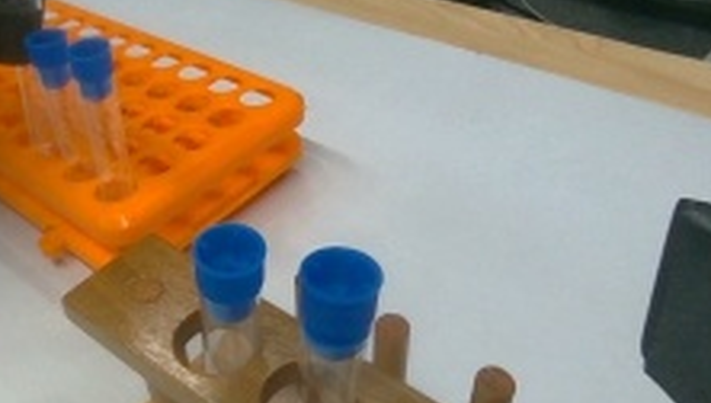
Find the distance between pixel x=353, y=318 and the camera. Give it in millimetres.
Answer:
Around 137 millimetres.
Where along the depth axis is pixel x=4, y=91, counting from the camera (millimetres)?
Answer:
That's 348 millimetres.
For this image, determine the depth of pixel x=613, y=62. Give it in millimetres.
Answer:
I'd say 489 millimetres.
